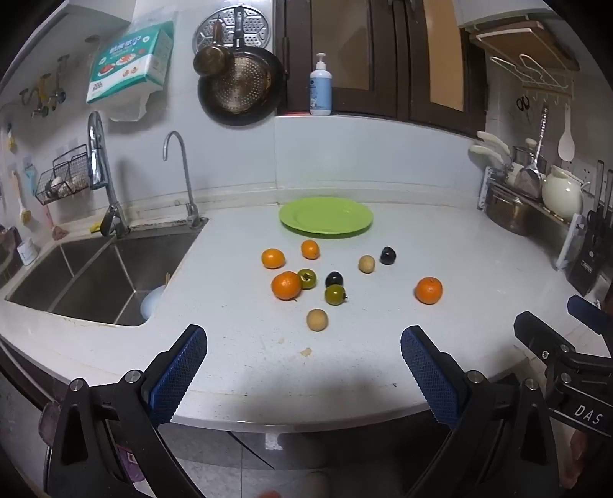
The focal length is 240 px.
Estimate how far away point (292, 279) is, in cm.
30.9
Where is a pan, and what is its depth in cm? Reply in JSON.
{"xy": [239, 97], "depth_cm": 45.6}
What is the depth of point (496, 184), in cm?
55.1
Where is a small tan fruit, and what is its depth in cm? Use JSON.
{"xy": [316, 318], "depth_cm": 26.8}
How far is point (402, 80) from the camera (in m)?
0.52
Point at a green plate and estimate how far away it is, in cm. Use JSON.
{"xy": [313, 215], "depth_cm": 56.5}
